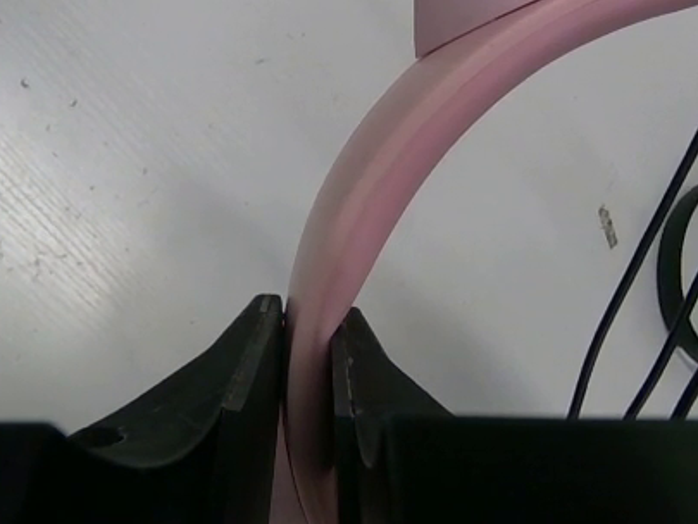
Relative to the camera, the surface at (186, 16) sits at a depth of 38 cm.
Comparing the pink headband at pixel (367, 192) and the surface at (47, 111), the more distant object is the surface at (47, 111).
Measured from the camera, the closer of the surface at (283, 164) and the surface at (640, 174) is the surface at (283, 164).
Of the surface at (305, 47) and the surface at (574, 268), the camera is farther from the surface at (574, 268).
